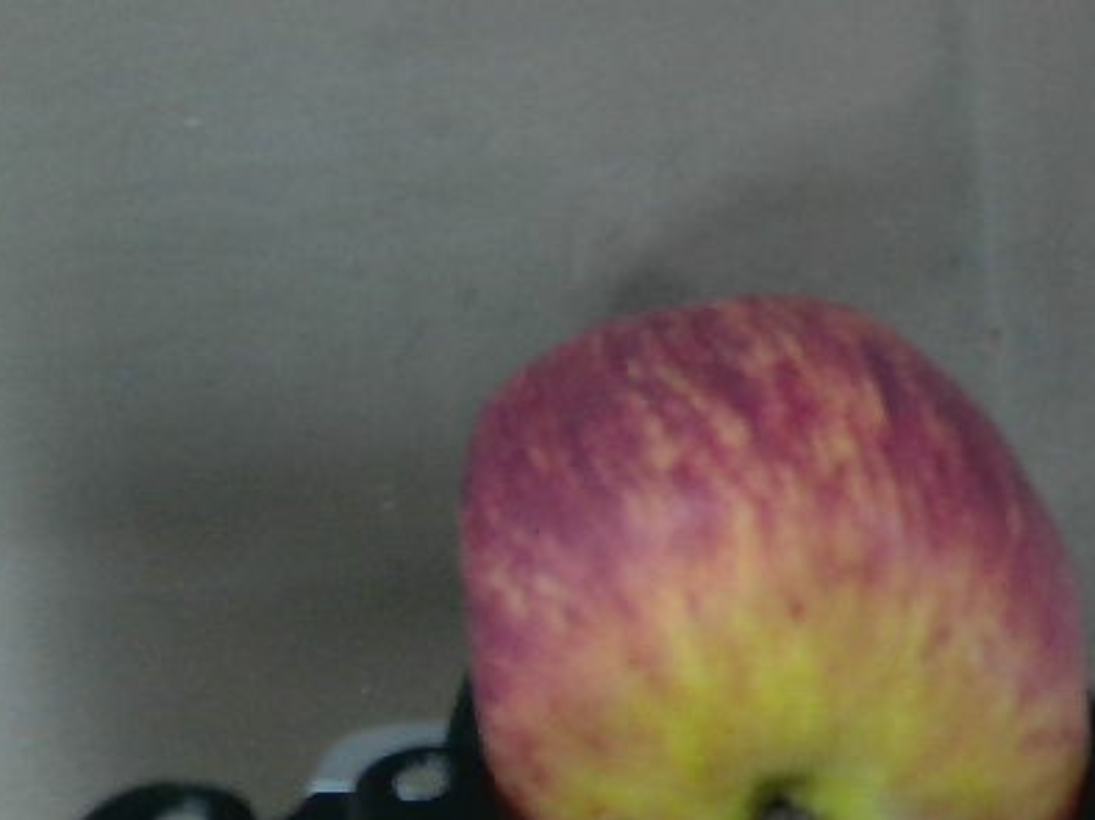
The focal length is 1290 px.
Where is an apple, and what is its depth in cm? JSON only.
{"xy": [779, 668], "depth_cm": 9.7}
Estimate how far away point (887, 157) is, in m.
0.173
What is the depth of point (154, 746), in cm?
18.6
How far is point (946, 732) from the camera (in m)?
0.099
